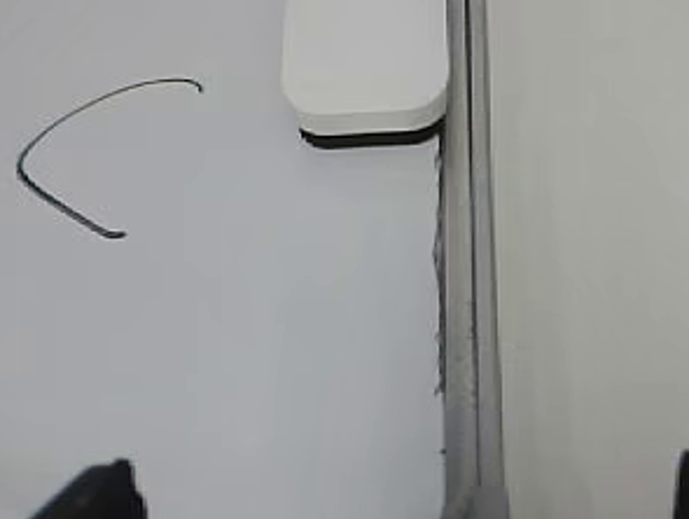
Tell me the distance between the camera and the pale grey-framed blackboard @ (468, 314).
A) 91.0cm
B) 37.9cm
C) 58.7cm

B

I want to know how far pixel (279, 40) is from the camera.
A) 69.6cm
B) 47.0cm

B

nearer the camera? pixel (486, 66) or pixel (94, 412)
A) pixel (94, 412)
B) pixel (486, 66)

A

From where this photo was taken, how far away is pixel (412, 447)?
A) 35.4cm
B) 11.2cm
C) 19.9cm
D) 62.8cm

A

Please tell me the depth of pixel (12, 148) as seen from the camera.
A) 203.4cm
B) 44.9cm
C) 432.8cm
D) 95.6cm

B

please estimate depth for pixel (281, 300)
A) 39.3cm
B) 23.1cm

A

